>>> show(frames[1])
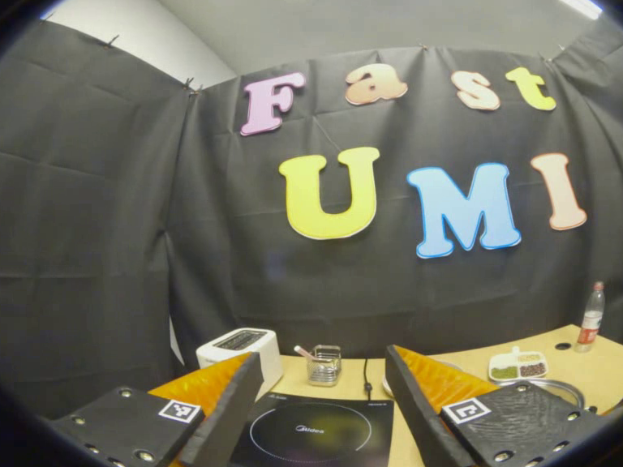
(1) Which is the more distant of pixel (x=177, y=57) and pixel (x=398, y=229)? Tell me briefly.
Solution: Pixel (x=177, y=57), by depth.
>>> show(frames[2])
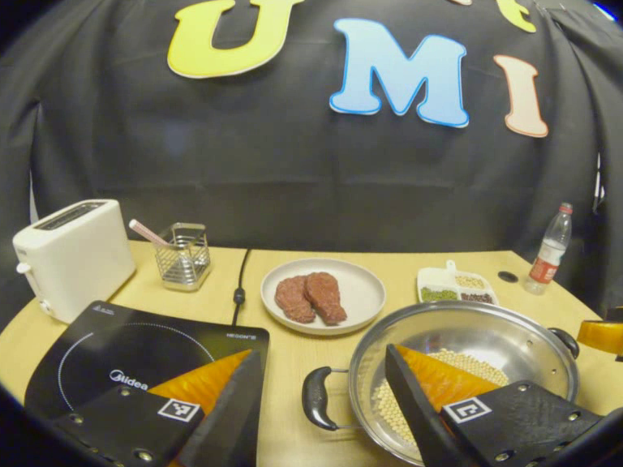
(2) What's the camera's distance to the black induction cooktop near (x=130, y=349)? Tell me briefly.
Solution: 219 millimeters.
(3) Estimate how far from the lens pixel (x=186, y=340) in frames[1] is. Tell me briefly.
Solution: Close to 937 millimeters.
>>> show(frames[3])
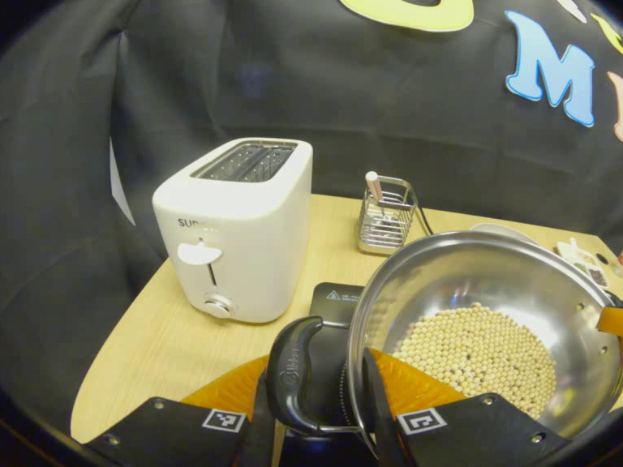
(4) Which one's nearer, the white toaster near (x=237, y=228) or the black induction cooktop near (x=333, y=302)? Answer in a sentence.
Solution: The white toaster is in front.
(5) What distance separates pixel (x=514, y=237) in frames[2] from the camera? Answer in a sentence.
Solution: The camera is 655 millimeters from pixel (x=514, y=237) in frames[2].
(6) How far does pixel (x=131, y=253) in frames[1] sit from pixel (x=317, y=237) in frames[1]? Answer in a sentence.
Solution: It comes to 723 millimeters.
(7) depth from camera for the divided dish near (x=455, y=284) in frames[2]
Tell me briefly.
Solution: Approximately 446 millimeters.
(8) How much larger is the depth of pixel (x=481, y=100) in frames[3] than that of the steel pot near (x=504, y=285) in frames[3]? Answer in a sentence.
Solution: Pixel (x=481, y=100) in frames[3] is 191 millimeters farther back.
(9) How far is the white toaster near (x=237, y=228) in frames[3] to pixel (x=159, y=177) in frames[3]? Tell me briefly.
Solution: Straight line: 534 millimeters.
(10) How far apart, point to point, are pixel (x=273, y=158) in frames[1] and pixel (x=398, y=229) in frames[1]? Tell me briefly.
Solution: Just about 548 millimeters.
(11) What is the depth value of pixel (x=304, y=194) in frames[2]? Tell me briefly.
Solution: Around 608 millimeters.
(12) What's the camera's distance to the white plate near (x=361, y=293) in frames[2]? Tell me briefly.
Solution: 452 millimeters, roughly.
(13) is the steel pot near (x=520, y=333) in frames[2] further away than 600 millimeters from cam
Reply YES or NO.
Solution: NO
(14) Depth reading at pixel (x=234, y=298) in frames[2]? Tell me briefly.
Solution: 401 millimeters or so.
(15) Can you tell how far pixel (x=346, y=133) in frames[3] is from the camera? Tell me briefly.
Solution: Maybe 504 millimeters.
